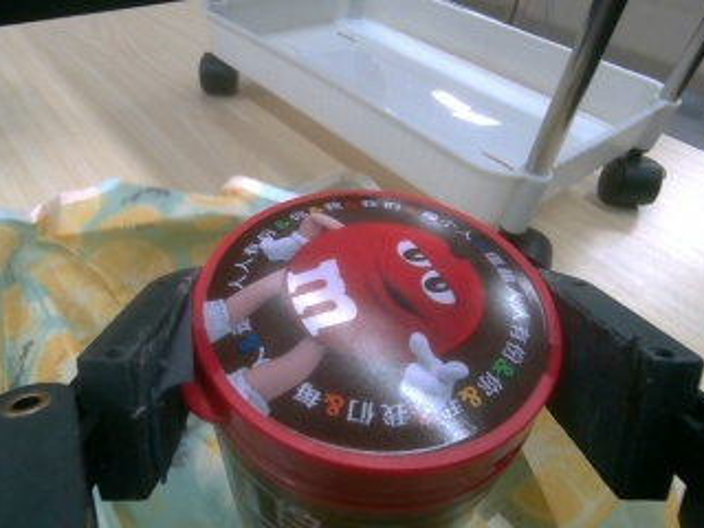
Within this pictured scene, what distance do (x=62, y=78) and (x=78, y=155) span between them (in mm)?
140

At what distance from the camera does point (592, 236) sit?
0.343m

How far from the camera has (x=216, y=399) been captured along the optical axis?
2.83 inches

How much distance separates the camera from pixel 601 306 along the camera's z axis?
0.083m

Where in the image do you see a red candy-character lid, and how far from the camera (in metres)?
(372, 324), 0.079 metres

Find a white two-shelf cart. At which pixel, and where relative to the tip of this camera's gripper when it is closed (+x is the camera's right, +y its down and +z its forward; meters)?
(427, 84), offset (0.062, -0.159, 0.297)

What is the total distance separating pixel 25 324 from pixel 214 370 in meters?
0.155

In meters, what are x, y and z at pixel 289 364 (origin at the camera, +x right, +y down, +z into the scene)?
(-0.010, 0.015, 0.073)

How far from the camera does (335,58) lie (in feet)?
1.408

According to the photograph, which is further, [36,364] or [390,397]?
[36,364]

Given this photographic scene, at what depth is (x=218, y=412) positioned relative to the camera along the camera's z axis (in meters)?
0.073

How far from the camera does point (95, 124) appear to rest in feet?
1.230

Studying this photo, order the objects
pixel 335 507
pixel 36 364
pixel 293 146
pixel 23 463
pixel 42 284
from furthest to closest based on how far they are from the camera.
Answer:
pixel 293 146
pixel 42 284
pixel 36 364
pixel 335 507
pixel 23 463

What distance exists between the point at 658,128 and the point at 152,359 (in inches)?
14.82

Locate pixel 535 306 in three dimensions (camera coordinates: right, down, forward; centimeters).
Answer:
(3.2, 0.8, 8.6)

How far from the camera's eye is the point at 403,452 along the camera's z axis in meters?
0.065

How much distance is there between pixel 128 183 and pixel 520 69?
13.28 inches

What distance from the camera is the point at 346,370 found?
0.073m

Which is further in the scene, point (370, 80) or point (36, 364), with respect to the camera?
point (370, 80)
